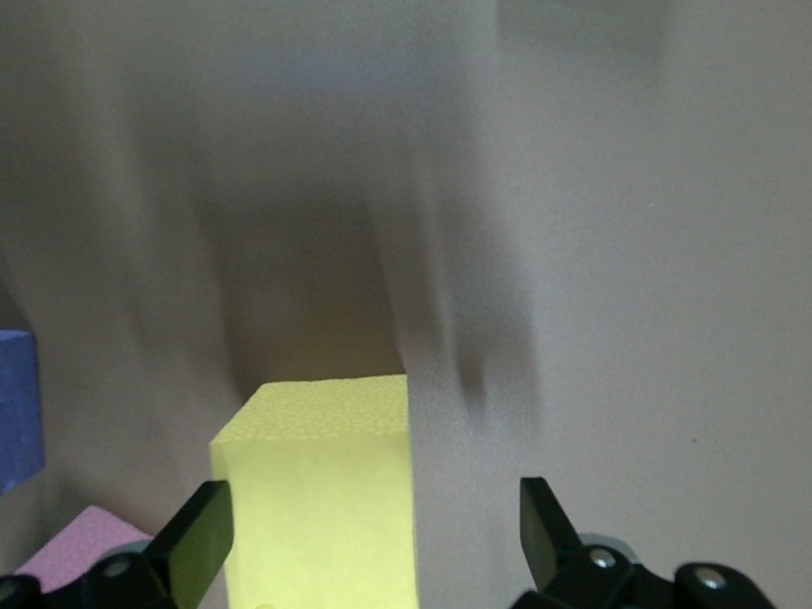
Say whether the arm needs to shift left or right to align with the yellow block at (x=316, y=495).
Left for the yellow block at (x=316, y=495).

